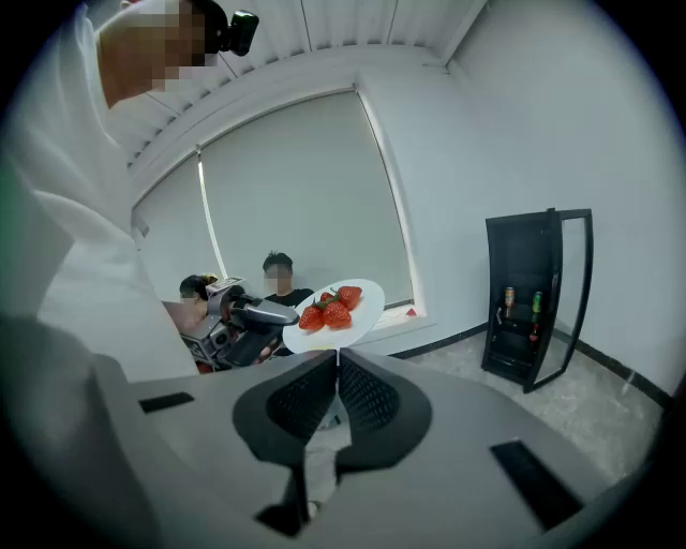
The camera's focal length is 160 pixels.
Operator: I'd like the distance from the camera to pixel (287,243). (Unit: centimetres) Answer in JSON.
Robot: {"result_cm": 131.1}
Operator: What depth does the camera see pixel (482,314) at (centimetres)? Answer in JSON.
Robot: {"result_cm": 123.8}
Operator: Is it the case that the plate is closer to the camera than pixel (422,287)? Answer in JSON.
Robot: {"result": true}
